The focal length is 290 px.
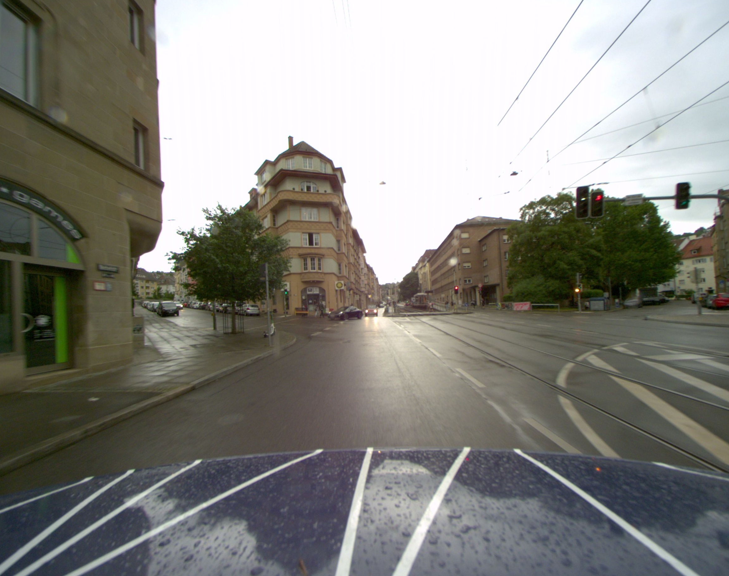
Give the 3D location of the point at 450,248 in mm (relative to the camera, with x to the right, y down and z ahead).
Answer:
(21885, -9776, 72128)

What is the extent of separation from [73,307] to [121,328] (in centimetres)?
106

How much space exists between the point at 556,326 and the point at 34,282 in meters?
18.7

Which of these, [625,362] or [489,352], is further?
[489,352]

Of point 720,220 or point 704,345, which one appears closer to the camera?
point 704,345

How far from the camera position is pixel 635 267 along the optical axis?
49.3 metres

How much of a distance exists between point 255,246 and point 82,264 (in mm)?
8025

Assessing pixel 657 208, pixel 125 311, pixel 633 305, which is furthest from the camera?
pixel 657 208

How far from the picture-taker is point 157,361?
840 cm

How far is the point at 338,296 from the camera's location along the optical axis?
38.9 meters

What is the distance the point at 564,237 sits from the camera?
35293 millimetres

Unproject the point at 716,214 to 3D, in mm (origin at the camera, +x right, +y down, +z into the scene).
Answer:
(65687, -13633, 52678)

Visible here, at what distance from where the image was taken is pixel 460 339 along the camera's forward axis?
38.3 ft

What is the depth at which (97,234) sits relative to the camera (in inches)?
271

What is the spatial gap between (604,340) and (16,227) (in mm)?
16128

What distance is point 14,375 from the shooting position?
514 centimetres

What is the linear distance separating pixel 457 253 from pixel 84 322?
66.0 metres

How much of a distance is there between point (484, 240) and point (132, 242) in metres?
61.9

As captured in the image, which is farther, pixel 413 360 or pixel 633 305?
pixel 633 305

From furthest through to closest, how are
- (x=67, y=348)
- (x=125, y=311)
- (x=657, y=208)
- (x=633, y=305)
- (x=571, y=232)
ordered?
(x=657, y=208)
(x=633, y=305)
(x=571, y=232)
(x=125, y=311)
(x=67, y=348)

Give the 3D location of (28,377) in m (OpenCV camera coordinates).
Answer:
(-6.41, 1.71, 5.54)

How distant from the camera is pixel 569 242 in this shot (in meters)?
35.1

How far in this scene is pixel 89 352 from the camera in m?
6.41
